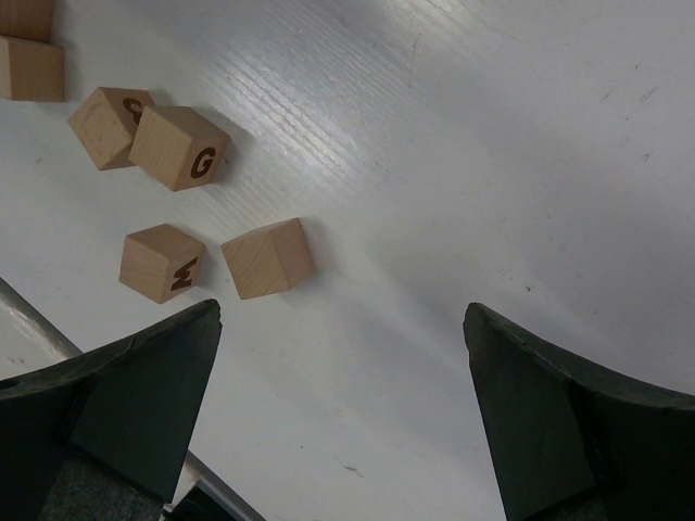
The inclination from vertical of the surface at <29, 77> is 1 deg.
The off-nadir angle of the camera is 27 deg.
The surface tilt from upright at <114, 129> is 87 deg.
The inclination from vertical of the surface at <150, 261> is 87 deg.
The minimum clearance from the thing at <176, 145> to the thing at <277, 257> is 3.3 centimetres.
